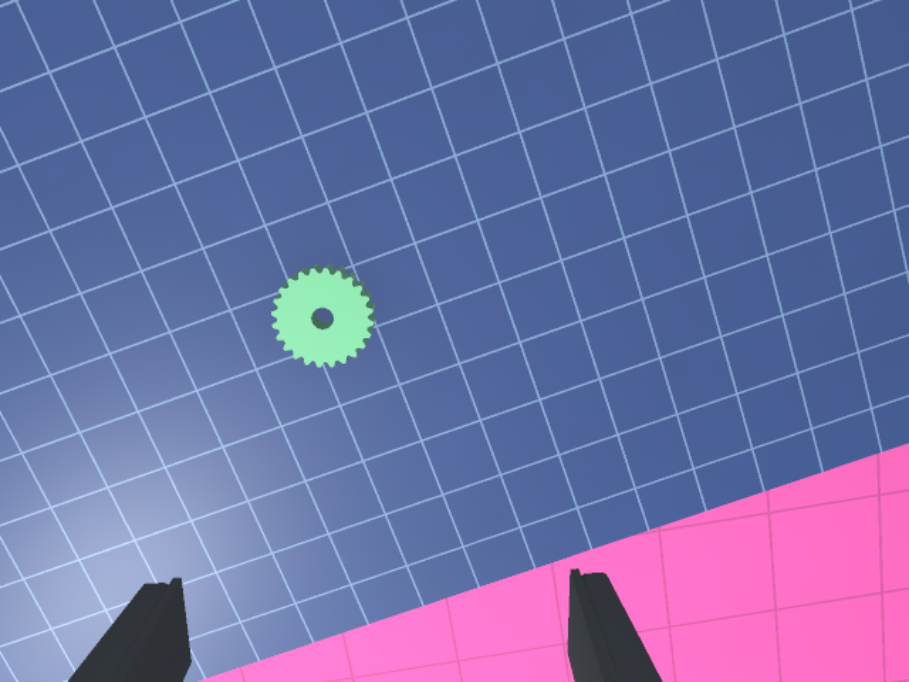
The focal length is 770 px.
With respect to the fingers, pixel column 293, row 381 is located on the left.
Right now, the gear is 0.173 metres from the gripper tips.
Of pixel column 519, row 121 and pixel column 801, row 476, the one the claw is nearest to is pixel column 519, row 121.
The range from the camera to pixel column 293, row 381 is 0.297 metres.
